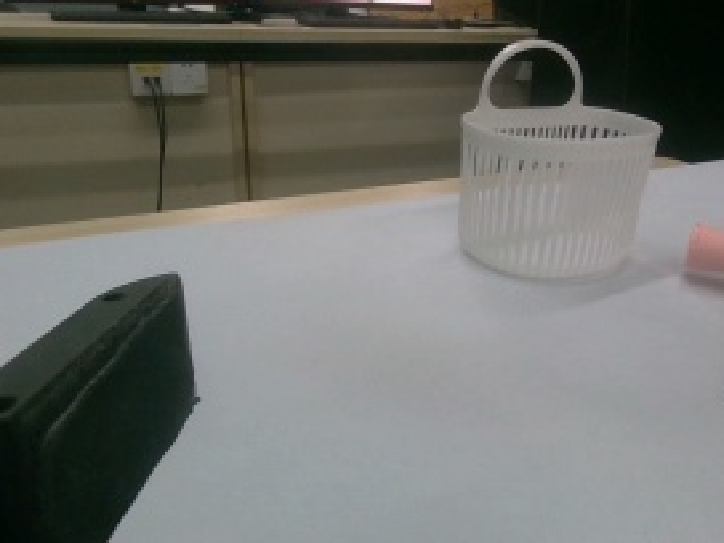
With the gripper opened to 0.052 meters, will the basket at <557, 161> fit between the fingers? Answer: nope
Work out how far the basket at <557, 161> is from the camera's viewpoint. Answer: Close to 334 millimeters.
